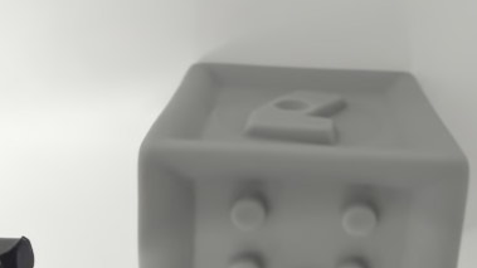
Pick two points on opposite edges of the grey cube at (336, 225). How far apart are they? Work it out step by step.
Physical size ≈ 5.6 cm
Edges: (139, 225), (462, 225)
Size in the image = 462 - 139 = 323 px
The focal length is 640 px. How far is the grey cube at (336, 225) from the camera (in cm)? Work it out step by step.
Depth = focal length · physical size / size in the image = 640 · 5.6 / 323 = 11.1 cm
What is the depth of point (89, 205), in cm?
16.6
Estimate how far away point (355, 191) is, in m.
0.110
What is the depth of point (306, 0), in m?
0.150
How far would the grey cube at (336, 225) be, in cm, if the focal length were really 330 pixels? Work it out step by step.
Depth = focal length · physical size / size in the image = 330 · 5.6 / 323 = 5.7 cm
